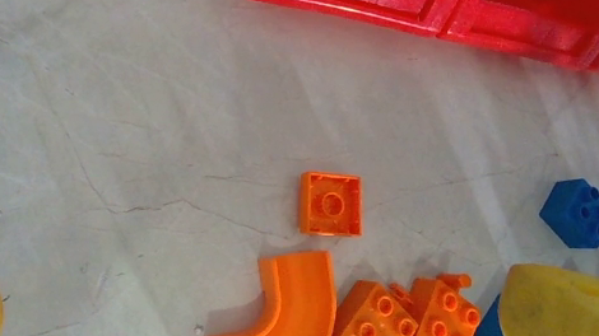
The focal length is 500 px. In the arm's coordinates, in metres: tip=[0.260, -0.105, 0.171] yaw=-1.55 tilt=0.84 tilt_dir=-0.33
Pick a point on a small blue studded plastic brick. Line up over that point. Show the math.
Small blue studded plastic brick: at (579, 217)
Where the gripper would land: (125, 279)
Offset right in the image: about 0.267 m
Offset up in the image: about 0.033 m
Image right, in the arm's axes = (cos(yaw), sin(yaw)) = (cos(-1.55), sin(-1.55)) = (0.021, -1.000)
Image up, in the arm's axes = (-sin(yaw), cos(yaw)) = (1.000, 0.021)
Move = offset right * image right + offset up * image up = 0.267 * (0.021, -1.000) + 0.033 * (1.000, 0.021) = (0.039, -0.266) m
Target = tip + move = (0.260, -0.105) + (0.039, -0.266) = (0.299, -0.371) m
Distance to move = sqrt(0.039^2 + (-0.266)^2) = 0.269 m
Lined up already (within 0.02 m)? 0.269 >= 0.02, so no
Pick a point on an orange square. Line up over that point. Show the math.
Orange square: at (330, 197)
Where the gripper would land: (125, 279)
Offset right in the image: about 0.104 m
Offset up in the image: about 0.041 m
Image right, in the arm's axes = (cos(yaw), sin(yaw)) = (cos(-1.55), sin(-1.55)) = (0.021, -1.000)
Image up, in the arm's axes = (-sin(yaw), cos(yaw)) = (1.000, 0.021)
Move = offset right * image right + offset up * image up = 0.104 * (0.021, -1.000) + 0.041 * (1.000, 0.021) = (0.043, -0.103) m
Target = tip + move = (0.260, -0.105) + (0.043, -0.103) = (0.303, -0.208) m
Distance to move = sqrt(0.043^2 + (-0.103)^2) = 0.112 m
Lined up already (within 0.02 m)? 0.112 >= 0.02, so no
